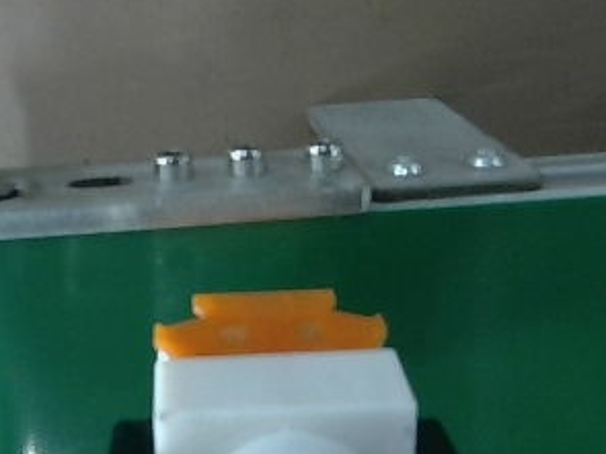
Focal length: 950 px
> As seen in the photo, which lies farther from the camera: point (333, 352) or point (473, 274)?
I'd go with point (473, 274).
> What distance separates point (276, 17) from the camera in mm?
Estimated at 232mm.
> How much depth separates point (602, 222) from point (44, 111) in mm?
Point (44, 111) sits 43mm further back.
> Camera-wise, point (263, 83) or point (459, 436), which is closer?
The closer one is point (459, 436).
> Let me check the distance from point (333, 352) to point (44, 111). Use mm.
Roughly 117mm in a straight line.
